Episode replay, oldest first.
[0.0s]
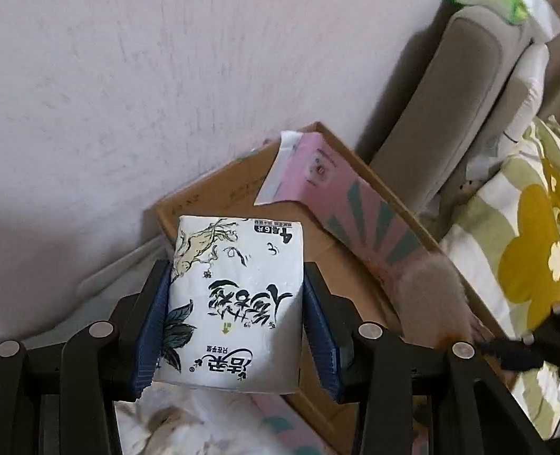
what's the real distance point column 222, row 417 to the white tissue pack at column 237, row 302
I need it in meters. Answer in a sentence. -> The segment joining point column 222, row 417 and the white tissue pack at column 237, row 302 has a length of 0.230 m.
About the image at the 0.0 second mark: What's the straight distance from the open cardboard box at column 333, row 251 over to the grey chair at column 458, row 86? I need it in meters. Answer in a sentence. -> In the real scene, the open cardboard box at column 333, row 251 and the grey chair at column 458, row 86 are separated by 0.268 m, point to point.
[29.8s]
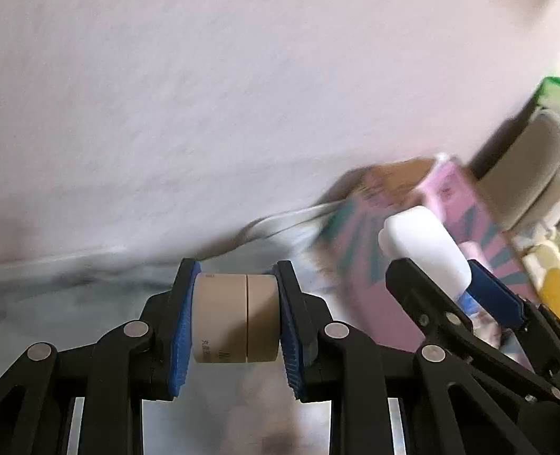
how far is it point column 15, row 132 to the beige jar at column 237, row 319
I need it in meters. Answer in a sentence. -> A string stretched from point column 15, row 132 to the beige jar at column 237, row 319 would measure 0.125 m.
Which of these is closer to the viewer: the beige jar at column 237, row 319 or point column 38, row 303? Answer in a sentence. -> Out of the beige jar at column 237, row 319 and point column 38, row 303, closest to the camera is the beige jar at column 237, row 319.
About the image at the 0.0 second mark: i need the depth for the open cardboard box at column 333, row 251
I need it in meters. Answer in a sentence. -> The open cardboard box at column 333, row 251 has a depth from the camera of 0.347 m.
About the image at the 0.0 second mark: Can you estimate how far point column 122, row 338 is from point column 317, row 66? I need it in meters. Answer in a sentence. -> The estimated distance from point column 122, row 338 to point column 317, row 66 is 0.244 m.
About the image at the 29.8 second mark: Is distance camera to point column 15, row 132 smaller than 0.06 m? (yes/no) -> No
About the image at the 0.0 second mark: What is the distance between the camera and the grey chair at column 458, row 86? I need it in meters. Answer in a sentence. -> The depth of the grey chair at column 458, row 86 is 0.346 m.
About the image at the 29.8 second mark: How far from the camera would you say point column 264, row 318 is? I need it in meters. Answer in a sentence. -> The camera is separated from point column 264, row 318 by 0.103 m.
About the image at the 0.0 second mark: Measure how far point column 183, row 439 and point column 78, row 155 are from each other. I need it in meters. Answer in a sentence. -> The segment joining point column 183, row 439 and point column 78, row 155 has a length of 0.261 m.
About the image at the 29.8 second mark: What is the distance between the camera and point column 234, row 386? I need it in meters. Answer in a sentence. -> Seen from the camera, point column 234, row 386 lies at a depth of 0.237 m.
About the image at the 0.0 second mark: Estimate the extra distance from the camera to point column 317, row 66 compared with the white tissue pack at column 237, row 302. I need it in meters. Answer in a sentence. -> The range offset of point column 317, row 66 beyond the white tissue pack at column 237, row 302 is 0.140 m.
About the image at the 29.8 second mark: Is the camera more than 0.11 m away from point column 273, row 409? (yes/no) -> Yes
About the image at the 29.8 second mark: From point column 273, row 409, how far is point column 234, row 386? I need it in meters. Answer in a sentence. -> The segment joining point column 273, row 409 and point column 234, row 386 has a length of 0.038 m.
